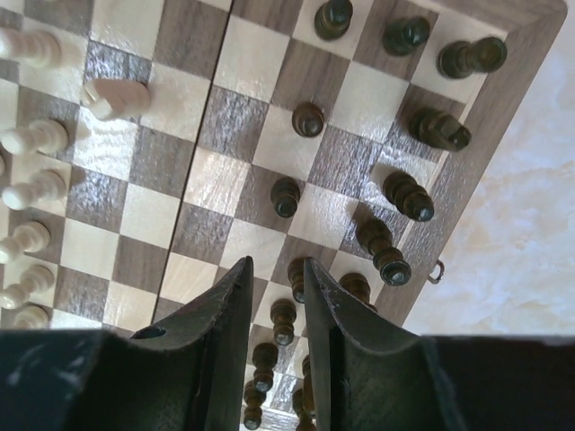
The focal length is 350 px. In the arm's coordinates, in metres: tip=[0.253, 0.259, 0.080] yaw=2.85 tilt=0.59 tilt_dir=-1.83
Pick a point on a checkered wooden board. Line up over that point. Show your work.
Checkered wooden board: pixel (150, 224)
Spot straight below the gripper: (281, 232)
Error right in the image ~ -0.071 m
Error up in the image ~ 0.004 m
Image right, in the arm's axes = (cos(yaw), sin(yaw)) = (cos(2.85), sin(2.85)) = (-0.958, 0.287)
Image up, in the arm's axes = (-sin(yaw), cos(yaw)) = (-0.287, -0.958)
Move = error right * image right + error up * image up = -0.071 * (-0.958, 0.287) + 0.004 * (-0.287, -0.958) = (0.067, -0.024) m
Goal = tip + move = (0.253, 0.259) + (0.067, -0.024) = (0.320, 0.235) m
Length of the move = sqrt(0.067**2 + (-0.024)**2) = 0.071 m
Lined up before moving (within 0.02 m)? 0.071 >= 0.02, so no
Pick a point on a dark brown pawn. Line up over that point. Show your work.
Dark brown pawn: pixel (282, 313)
Spot straight below the gripper: (281, 232)
Error right in the image ~ 0.001 m
Error up in the image ~ -0.047 m
Image right, in the arm's axes = (cos(yaw), sin(yaw)) = (cos(2.85), sin(2.85)) = (-0.958, 0.287)
Image up, in the arm's axes = (-sin(yaw), cos(yaw)) = (-0.287, -0.958)
Move = error right * image right + error up * image up = 0.001 * (-0.958, 0.287) + (-0.047) * (-0.287, -0.958) = (0.013, 0.045) m
Goal = tip + move = (0.253, 0.259) + (0.013, 0.045) = (0.266, 0.304) m
Length of the move = sqrt(0.013**2 + 0.045**2) = 0.047 m
Lined up before moving (within 0.02 m)? 0.047 >= 0.02, so no
